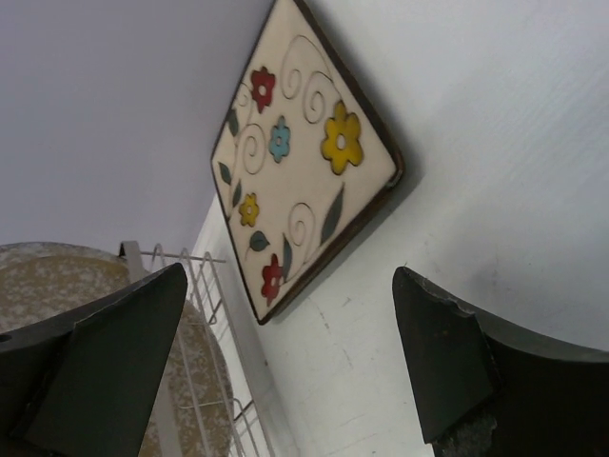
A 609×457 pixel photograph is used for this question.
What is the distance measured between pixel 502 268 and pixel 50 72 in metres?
0.366

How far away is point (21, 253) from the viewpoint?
11.92 inches

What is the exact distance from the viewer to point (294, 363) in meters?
0.323

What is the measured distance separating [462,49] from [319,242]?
144 millimetres

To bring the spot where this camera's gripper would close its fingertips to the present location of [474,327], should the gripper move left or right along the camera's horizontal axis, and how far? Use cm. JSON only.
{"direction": "right", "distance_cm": 4.6}

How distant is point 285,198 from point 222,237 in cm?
16.5

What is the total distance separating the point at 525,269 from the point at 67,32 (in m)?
0.357

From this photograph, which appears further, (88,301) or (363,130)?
(88,301)

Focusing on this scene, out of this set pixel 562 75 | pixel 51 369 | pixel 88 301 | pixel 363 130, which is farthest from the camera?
pixel 88 301

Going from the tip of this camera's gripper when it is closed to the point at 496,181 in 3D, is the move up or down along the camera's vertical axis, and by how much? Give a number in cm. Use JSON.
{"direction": "up", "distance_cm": 4.2}

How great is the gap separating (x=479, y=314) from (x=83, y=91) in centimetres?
36.8

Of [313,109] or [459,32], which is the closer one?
[459,32]

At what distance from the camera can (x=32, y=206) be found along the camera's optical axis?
0.404 m

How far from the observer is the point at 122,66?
323 mm

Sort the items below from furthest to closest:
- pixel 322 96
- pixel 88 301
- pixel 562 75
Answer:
pixel 88 301 → pixel 322 96 → pixel 562 75

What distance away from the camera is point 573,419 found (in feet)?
0.183

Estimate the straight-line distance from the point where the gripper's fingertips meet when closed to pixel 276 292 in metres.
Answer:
0.170

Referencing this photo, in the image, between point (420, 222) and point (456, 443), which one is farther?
point (420, 222)

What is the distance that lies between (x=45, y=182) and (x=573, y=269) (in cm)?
45.4

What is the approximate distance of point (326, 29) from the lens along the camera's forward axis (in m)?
0.281

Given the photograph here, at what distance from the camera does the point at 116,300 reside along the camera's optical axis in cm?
10.3

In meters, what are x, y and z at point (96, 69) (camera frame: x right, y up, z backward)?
(-0.180, 0.142, -0.319)

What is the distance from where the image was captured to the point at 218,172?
418 millimetres

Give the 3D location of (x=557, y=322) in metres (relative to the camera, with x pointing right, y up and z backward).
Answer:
(0.106, -0.037, -0.154)

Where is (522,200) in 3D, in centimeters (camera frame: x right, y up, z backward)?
(9.8, 1.5, -16.6)

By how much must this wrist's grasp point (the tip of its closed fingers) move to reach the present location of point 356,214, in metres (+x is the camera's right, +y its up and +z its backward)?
(0.038, 0.029, -0.082)

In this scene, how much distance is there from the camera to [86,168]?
1.290 ft
